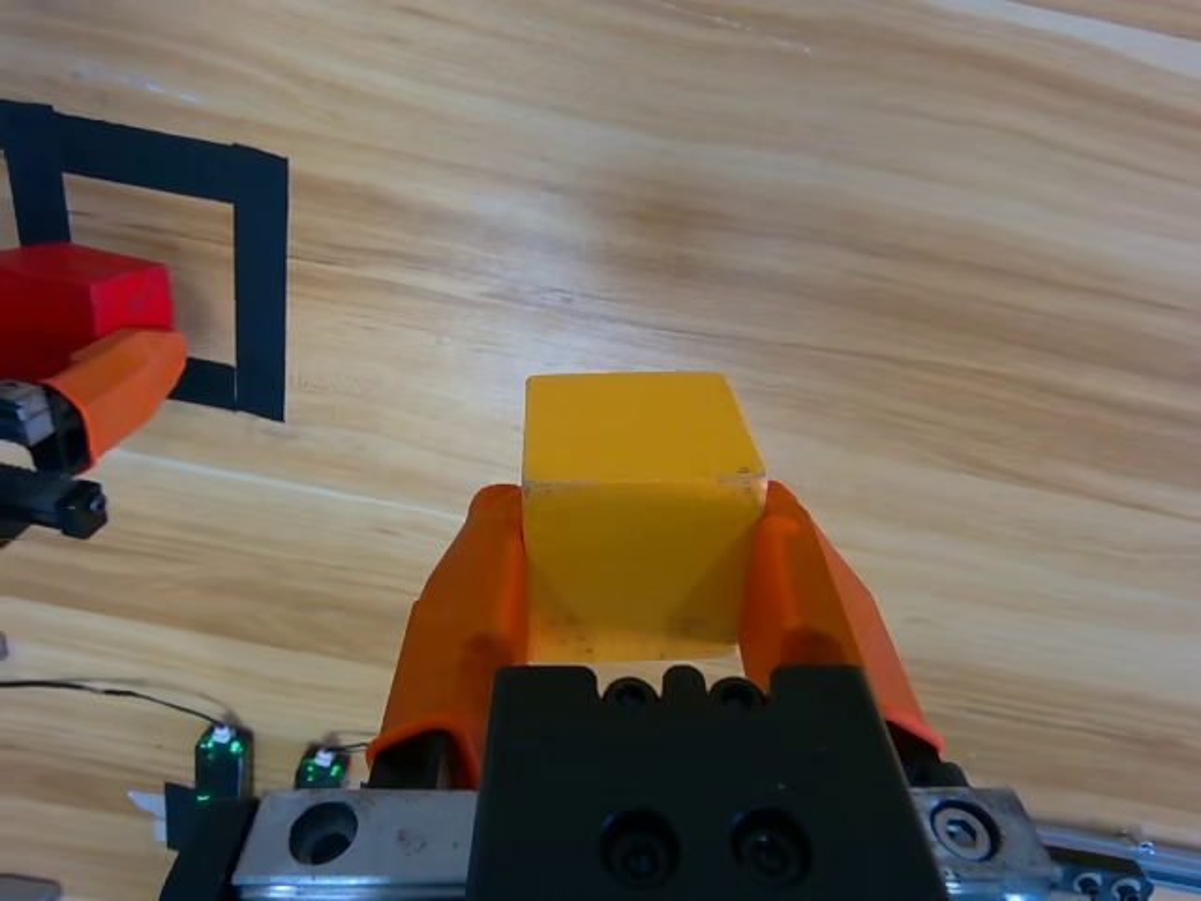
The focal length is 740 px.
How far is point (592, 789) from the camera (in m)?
0.069
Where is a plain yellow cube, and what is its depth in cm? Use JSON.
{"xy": [644, 483], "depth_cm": 12.2}
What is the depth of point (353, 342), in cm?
28.4
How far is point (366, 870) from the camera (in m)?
0.072
